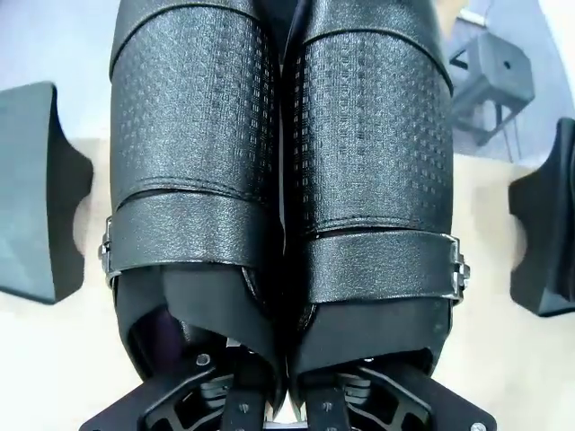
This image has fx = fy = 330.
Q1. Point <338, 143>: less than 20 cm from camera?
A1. Yes.

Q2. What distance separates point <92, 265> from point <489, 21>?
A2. 193 cm.

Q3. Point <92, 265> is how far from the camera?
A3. 35 cm.

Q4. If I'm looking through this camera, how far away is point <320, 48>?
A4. 10 cm.

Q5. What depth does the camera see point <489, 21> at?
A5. 122 cm.

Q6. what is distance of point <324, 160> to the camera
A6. 10 cm.

